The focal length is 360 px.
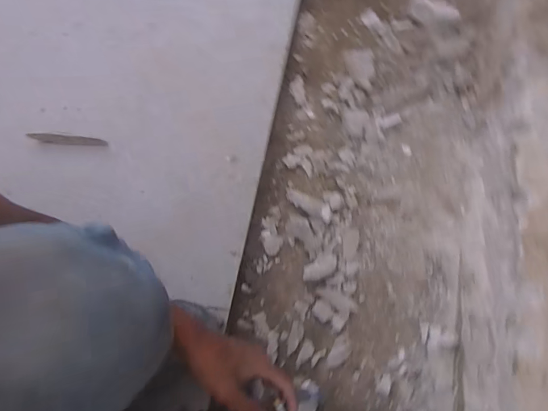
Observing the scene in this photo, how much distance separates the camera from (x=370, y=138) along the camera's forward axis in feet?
2.15

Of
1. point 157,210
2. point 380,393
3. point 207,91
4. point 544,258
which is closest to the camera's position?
point 544,258

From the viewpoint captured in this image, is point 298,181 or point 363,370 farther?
point 298,181

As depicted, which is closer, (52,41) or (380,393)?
(380,393)

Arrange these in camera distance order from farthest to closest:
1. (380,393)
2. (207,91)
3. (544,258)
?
(207,91)
(380,393)
(544,258)

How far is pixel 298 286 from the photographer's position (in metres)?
0.61

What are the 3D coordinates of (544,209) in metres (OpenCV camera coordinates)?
(0.344, 0.005, 0.433)

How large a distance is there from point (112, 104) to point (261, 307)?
47.4 centimetres

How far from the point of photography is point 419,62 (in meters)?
0.70

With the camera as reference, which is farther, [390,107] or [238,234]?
[390,107]

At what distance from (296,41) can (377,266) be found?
0.48 meters

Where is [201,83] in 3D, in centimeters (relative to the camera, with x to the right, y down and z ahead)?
(-13.9, -23.6, 72.1)

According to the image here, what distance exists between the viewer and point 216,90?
0.71 meters

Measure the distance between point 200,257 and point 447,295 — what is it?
397mm

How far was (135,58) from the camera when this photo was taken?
0.76 metres

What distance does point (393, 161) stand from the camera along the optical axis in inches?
25.46

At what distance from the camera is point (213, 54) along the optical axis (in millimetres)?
743

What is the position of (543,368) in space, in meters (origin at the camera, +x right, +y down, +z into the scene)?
(0.314, 0.191, 0.398)

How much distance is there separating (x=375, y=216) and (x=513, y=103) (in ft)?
0.89

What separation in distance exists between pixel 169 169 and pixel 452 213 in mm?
499

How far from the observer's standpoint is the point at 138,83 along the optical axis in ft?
2.41

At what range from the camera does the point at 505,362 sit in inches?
17.01

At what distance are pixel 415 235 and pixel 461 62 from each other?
35.2 centimetres
